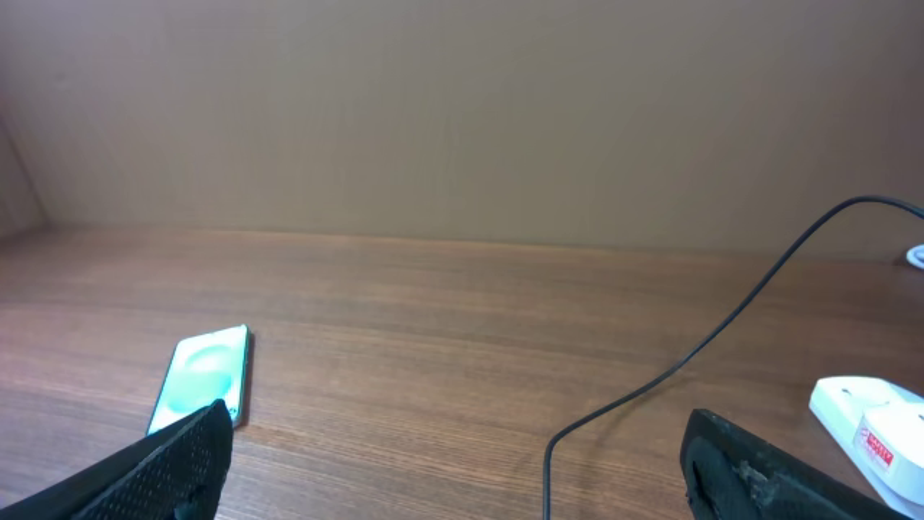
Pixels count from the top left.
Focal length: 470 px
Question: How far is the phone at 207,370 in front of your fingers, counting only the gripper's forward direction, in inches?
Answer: Estimated 10.2 in.

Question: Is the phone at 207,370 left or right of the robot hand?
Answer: Should be left.

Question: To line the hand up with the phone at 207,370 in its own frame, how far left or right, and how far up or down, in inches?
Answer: Move 8.8 in to the left and 7.5 in down.

